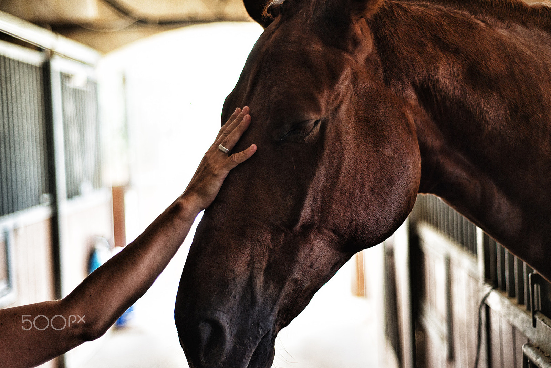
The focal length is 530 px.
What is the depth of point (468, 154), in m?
1.09
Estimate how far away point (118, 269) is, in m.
1.08
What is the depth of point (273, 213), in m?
1.05
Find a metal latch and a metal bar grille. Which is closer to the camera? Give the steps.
Metal latch: at (533, 284), depth ≈ 143.2 cm
Metal bar grille: at (81, 135), depth ≈ 457.7 cm
Depths: 143.2 < 457.7
Closer to the camera: metal latch
